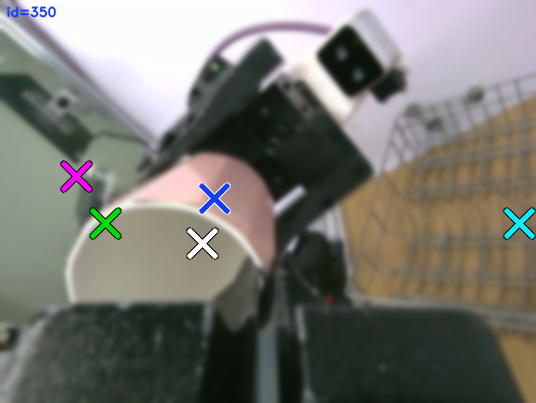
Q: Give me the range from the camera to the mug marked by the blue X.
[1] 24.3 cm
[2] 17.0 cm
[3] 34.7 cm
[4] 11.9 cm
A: 4
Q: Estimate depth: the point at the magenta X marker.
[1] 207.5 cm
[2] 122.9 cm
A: 2
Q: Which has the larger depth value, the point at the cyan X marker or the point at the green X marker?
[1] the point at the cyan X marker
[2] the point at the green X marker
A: 1
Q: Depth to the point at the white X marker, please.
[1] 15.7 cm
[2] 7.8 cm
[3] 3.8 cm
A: 1
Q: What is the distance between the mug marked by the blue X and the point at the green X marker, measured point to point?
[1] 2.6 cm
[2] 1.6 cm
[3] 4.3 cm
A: 3
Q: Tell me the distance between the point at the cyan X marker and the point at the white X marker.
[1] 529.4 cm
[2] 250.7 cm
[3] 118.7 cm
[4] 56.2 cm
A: 4
